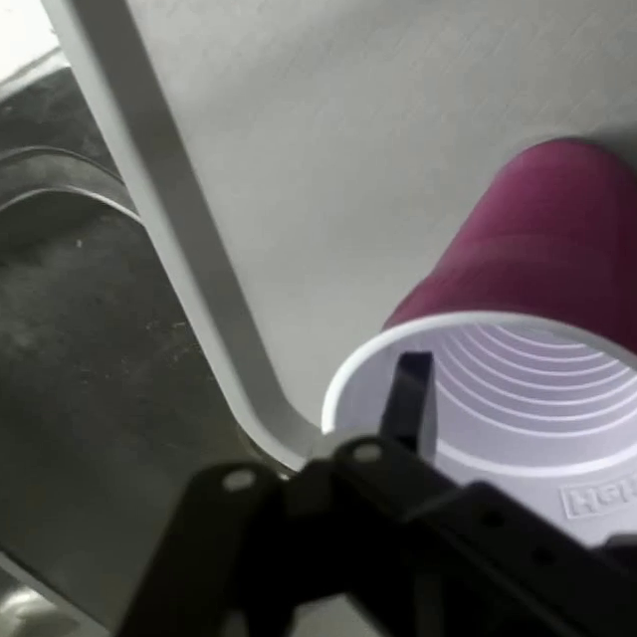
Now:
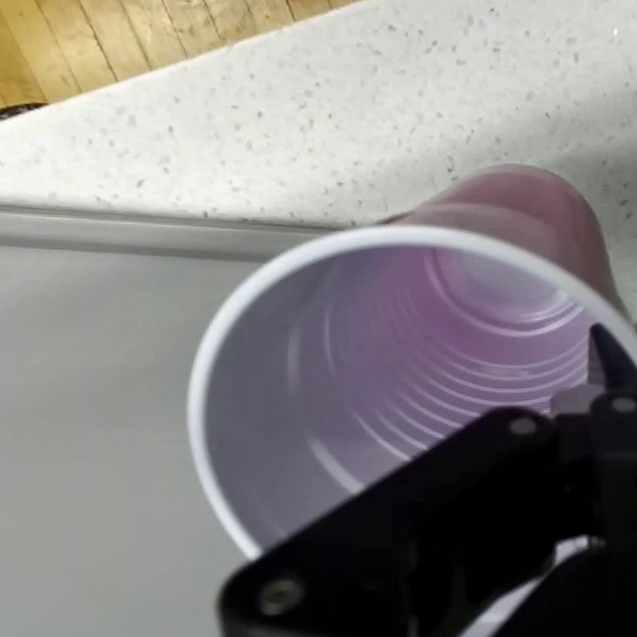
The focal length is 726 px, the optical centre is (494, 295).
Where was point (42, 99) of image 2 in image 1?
out of view
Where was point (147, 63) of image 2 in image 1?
out of view
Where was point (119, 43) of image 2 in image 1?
out of view
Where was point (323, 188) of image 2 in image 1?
out of view
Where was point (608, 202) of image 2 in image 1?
out of view
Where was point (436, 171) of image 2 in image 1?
out of view
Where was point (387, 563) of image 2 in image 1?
on the gripper
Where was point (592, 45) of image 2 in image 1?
out of view
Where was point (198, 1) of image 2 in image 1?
out of view
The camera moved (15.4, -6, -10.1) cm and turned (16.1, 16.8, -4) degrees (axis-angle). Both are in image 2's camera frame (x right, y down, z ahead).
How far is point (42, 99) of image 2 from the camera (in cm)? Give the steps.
In image 1: out of view, so can't triangulate
Depth: about 114.5 cm
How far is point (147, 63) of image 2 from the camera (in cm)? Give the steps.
In image 1: out of view, so can't triangulate
Depth: about 112.8 cm
